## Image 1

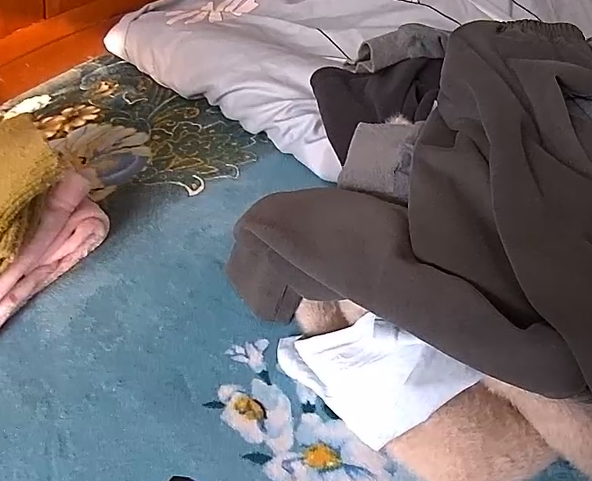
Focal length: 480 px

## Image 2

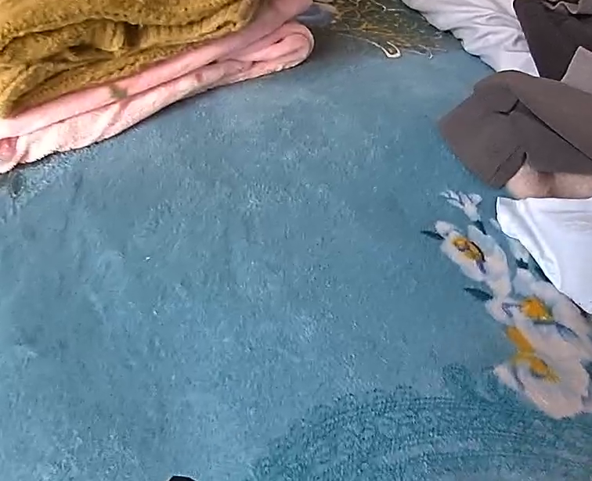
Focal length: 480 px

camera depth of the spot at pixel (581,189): 31.2 cm
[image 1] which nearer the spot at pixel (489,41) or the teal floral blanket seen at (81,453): The teal floral blanket seen at (81,453)
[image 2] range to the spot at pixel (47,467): 18.9 cm
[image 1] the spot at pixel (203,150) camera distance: 58.6 cm
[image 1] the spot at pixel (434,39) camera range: 48.9 cm
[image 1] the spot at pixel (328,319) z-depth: 36.5 cm
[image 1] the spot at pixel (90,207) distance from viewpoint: 44.6 cm
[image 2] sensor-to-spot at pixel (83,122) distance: 31.9 cm
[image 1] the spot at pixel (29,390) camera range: 34.1 cm
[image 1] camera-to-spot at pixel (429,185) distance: 32.9 cm
